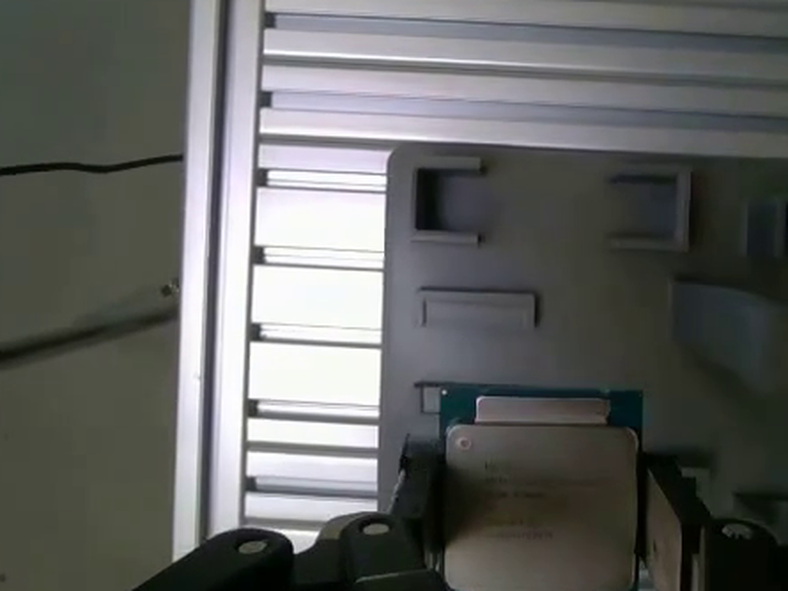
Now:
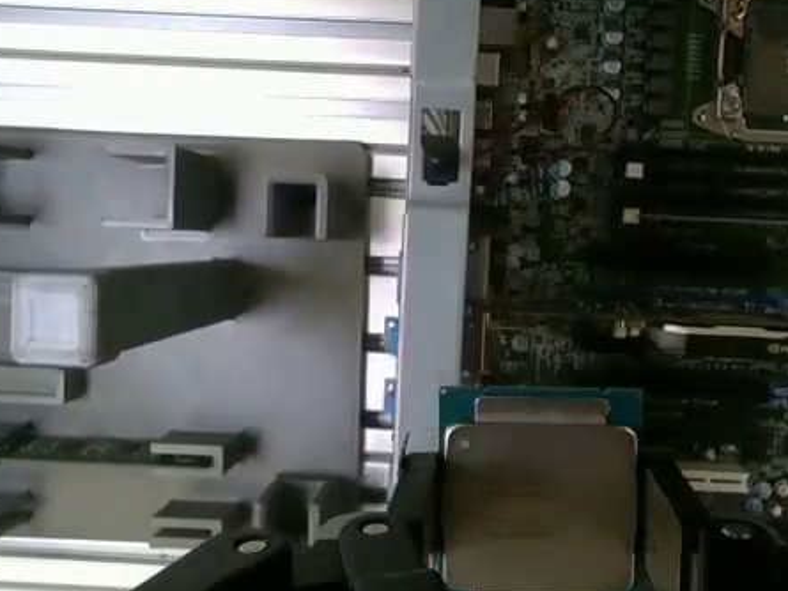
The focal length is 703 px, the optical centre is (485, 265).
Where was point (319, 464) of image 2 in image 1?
[775, 484]
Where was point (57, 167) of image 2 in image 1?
[518, 185]
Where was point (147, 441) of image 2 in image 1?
hidden
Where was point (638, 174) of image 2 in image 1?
out of view
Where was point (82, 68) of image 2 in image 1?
[538, 85]
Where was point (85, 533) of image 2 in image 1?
hidden
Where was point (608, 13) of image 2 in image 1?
out of view
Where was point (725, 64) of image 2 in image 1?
out of view
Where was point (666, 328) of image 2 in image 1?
out of view
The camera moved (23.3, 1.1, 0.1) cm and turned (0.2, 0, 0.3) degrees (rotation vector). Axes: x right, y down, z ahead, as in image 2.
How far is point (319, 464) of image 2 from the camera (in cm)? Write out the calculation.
Match in image 1: (775, 484)
Lens distortion: small
Without the rotation = (775, 484) rotated by (-0.2, 0, -0.3) degrees = (776, 485)
Parallax in x = 776 - 319 = 457 px
Pixels from centre = 776 - 485 = 291 px
Depth = (focal length * move right - pixels from centre * move ahead) / parallax = (703 * 23.3 - 291 * 0.1) / 457 = (16379.9 - 29.1) / 457 = 16350.8 / 457 = 35.8 cm
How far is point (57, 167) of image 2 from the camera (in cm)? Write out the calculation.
Match in image 1: (518, 185)
Lens distortion: small
Without the rotation = (518, 185) rotated by (-0.2, 0, -0.3) degrees = (518, 187)
Parallax in x = 518 - 57 = 461 px
Pixels from centre = 518 - 485 = 33 px
Depth = (focal length * move right - pixels from centre * move ahead) / parallax = (703 * 23.3 - 33 * 0.1) / 461 = (16379.9 - 3.3) / 461 = 16376.6 / 461 = 35.5 cm
